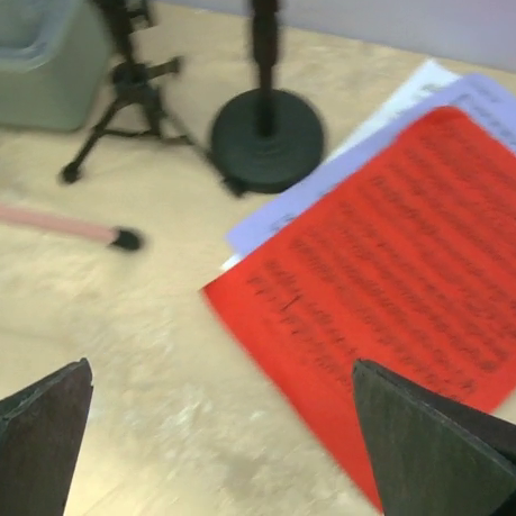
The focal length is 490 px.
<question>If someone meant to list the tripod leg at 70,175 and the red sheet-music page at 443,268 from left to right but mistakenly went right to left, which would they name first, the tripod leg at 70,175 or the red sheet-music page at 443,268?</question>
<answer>the red sheet-music page</answer>
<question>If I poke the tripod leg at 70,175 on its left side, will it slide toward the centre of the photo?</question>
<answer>yes</answer>
